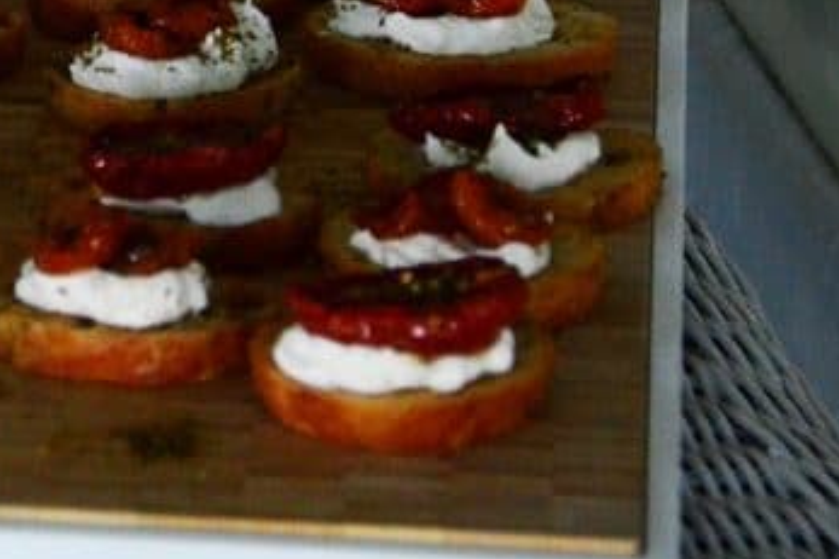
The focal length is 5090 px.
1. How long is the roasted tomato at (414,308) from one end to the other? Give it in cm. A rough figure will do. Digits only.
5
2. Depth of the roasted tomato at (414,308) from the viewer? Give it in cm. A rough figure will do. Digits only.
108
